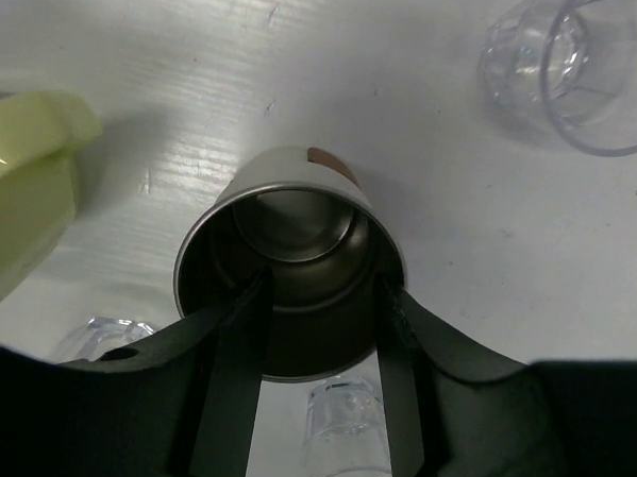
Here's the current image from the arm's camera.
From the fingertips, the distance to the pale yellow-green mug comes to 0.093 m.
